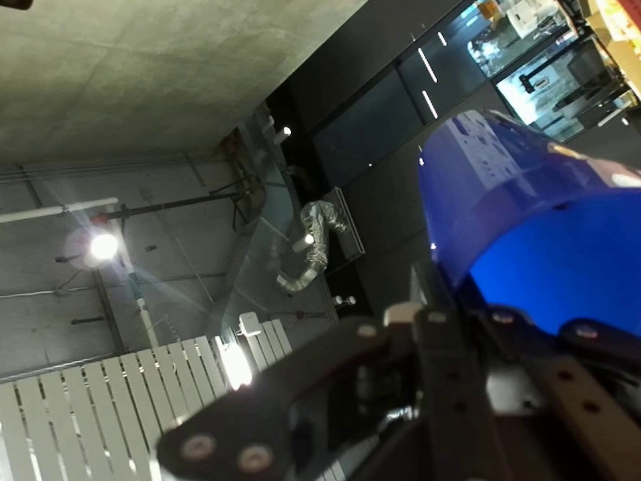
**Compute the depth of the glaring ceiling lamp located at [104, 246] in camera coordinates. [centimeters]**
399.7 cm.

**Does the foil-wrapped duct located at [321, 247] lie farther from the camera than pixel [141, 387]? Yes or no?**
Yes.

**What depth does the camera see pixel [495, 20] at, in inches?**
212.9 in.

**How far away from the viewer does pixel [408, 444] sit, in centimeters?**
8.5 cm.

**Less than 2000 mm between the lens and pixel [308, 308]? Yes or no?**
No.

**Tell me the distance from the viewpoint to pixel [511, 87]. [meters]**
5.211 m.

